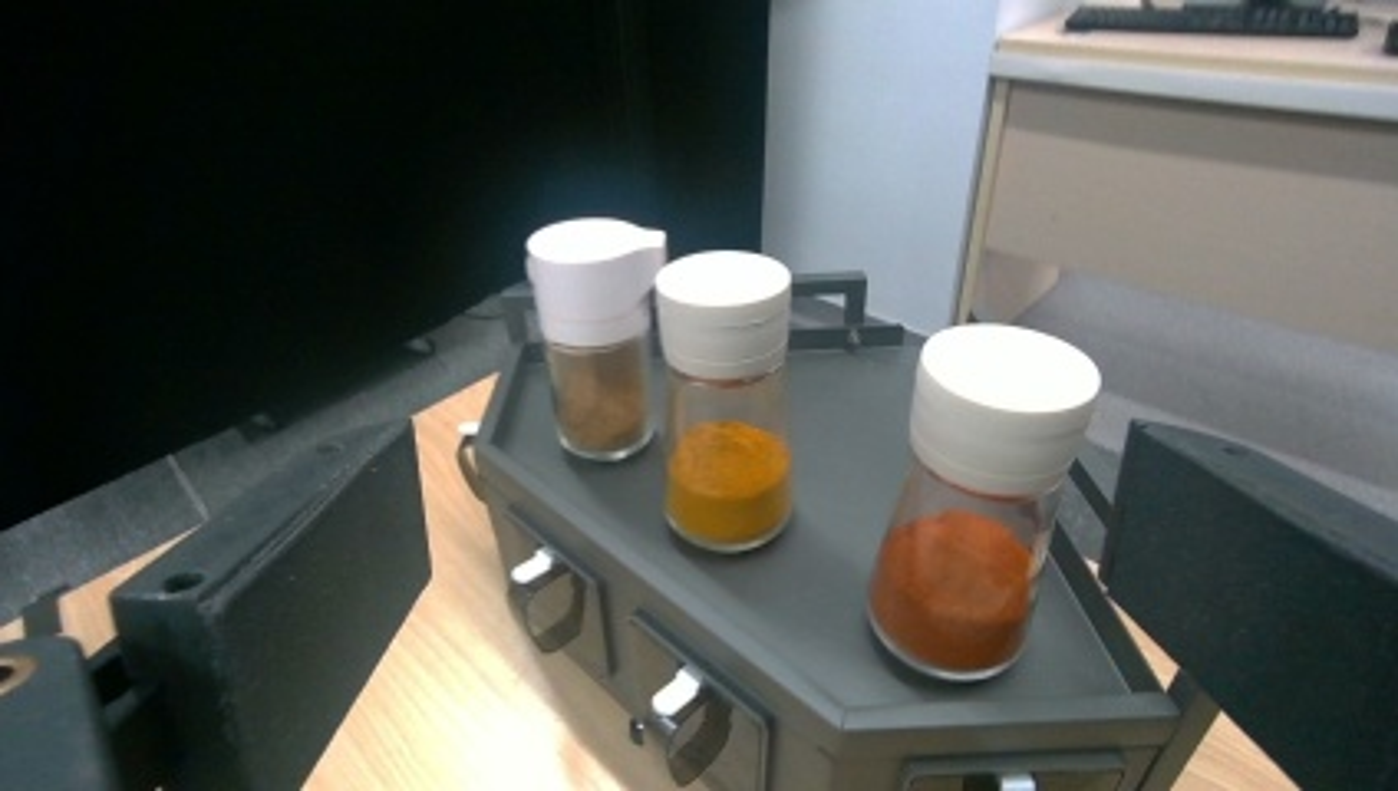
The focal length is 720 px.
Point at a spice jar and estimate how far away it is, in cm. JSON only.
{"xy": [1007, 383], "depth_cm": 24.5}
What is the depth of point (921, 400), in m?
0.26
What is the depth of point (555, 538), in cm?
38.9
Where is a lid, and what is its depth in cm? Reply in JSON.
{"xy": [595, 258], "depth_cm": 36.8}
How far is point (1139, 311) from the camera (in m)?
2.11
